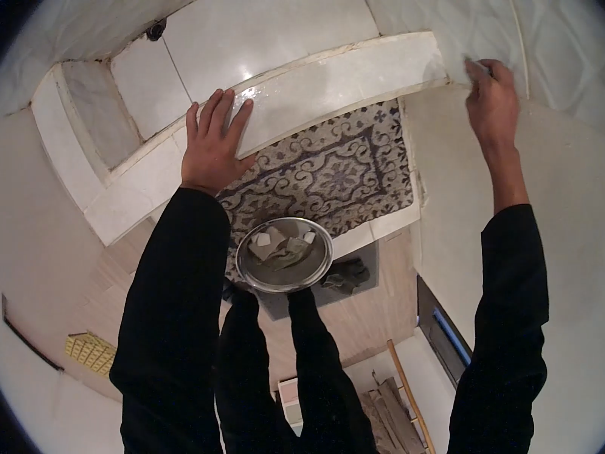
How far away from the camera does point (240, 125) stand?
296 millimetres

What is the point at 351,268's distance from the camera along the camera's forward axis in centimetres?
91.8

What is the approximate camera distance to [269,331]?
1.200 m

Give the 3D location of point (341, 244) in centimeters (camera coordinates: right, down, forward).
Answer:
(12.8, 5.9, 76.9)

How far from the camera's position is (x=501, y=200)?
0.212 metres

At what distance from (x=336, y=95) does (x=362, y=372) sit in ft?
6.160

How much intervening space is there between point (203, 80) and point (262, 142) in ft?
0.920

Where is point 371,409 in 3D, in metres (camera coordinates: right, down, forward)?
(0.452, 1.264, 1.193)

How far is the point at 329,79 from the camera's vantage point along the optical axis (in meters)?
0.305

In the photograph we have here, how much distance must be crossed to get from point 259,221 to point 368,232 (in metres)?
0.364

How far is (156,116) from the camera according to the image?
0.435 metres

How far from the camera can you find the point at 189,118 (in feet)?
0.962

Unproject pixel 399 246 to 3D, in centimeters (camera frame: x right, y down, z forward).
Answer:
(44.7, 9.0, 100.9)

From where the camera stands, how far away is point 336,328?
1264 millimetres

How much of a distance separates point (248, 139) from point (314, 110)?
0.110 m

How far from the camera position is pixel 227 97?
0.934ft
